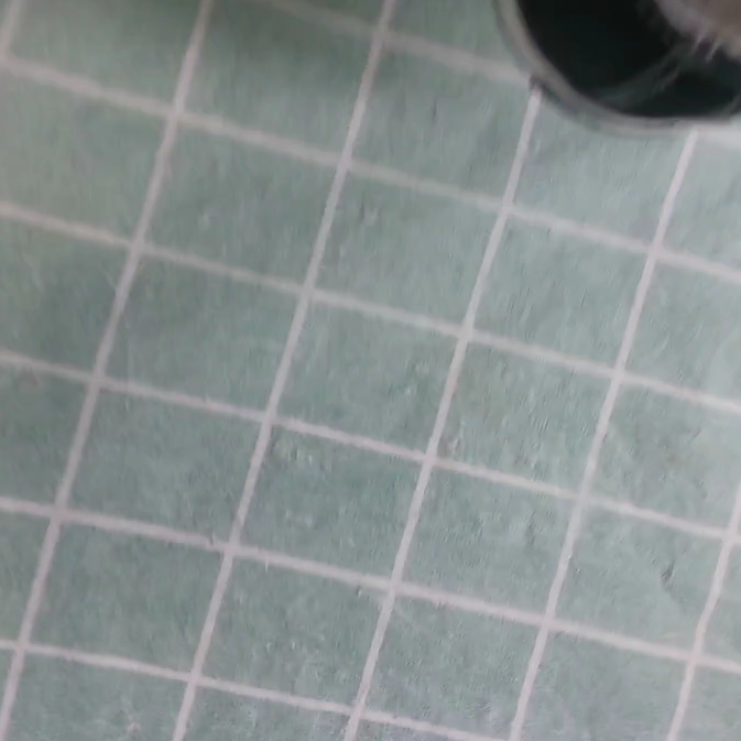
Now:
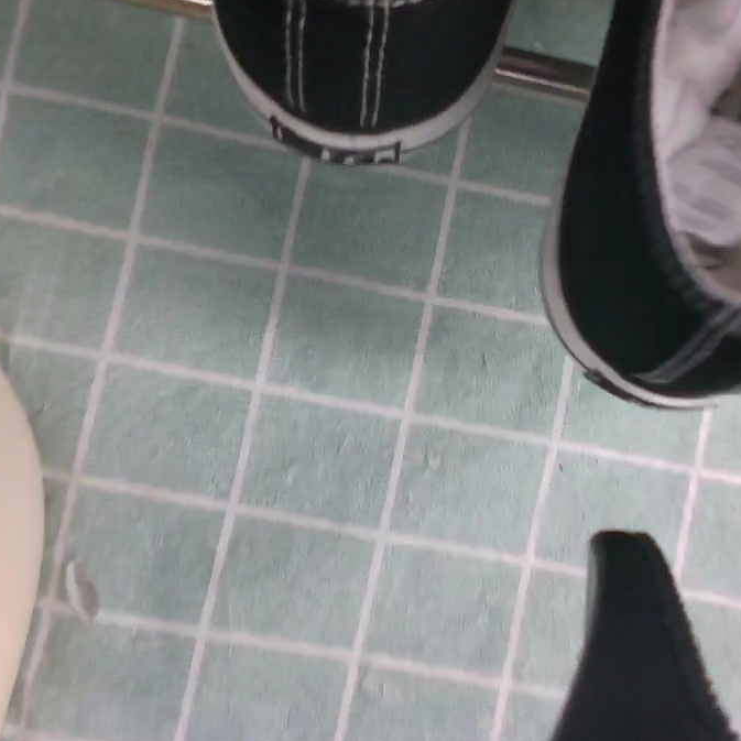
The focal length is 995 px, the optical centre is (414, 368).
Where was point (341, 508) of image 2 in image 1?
[263, 257]
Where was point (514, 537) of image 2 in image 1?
[452, 306]
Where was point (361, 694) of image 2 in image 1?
[272, 458]
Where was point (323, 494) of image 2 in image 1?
[243, 242]
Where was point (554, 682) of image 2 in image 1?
[482, 460]
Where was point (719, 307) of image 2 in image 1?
moved
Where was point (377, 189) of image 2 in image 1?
out of view
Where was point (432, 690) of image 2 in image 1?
[349, 462]
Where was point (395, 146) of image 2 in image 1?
out of view
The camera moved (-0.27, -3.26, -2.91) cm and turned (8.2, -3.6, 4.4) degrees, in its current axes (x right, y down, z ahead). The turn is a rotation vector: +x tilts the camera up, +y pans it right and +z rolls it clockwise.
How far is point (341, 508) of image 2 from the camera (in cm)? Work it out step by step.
Same point in image 1: (263, 257)
Lens distortion: small
With the camera's turn undone = (263, 257) rotated by (-8.2, 3.6, -4.4) degrees = (325, 409)
Shift in y = 409 - 508 = -99 px
Pixels from centre = 409 - 368 = 41 px
Depth = (focal length × move down - pixels from centre × move ahead) / shift = (995 × (-3.26) - 41 × (-2.91)) / (-99) = (-3243.7 - (-119.31)) / (-99) = -3124.39 / (-99) = 31.6 cm
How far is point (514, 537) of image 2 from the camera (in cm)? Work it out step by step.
Same point in image 1: (452, 306)
Lens distortion: small
With the camera's turn undone = (452, 306) rotated by (-8.2, 3.6, -4.4) degrees = (516, 443)
Shift in y = 443 - 537 = -94 px
Pixels from centre = 443 - 368 = 75 px
Depth = (focal length × move down - pixels from centre × move ahead) / shift = (995 × (-3.26) - 75 × (-2.91)) / (-94) = (-3243.7 - (-218.25)) / (-94) = -3025.45 / (-94) = 32.2 cm
